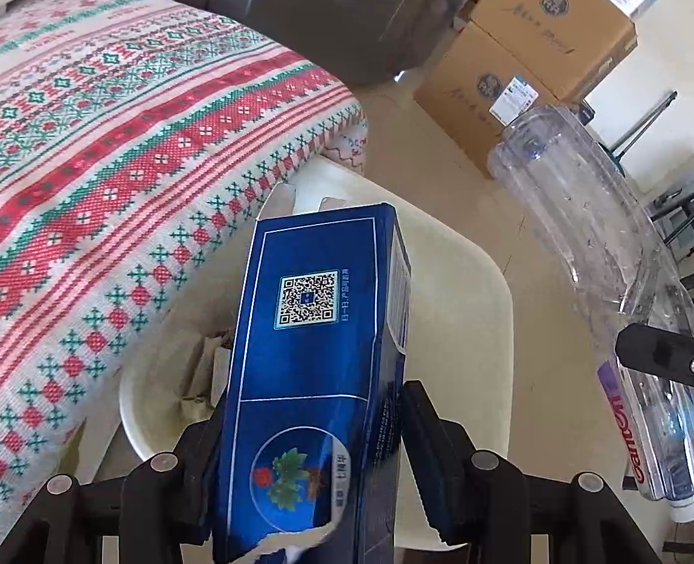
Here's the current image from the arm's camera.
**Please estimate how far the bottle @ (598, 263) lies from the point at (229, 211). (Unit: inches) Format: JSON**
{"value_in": 6.3}

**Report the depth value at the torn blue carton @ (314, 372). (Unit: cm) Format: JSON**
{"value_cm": 7.5}

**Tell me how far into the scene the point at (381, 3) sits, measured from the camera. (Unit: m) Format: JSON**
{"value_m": 0.541}

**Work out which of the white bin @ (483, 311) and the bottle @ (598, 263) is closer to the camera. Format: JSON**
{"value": "bottle"}

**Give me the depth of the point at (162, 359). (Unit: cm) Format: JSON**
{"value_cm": 16.1}

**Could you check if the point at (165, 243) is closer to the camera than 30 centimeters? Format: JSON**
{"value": true}

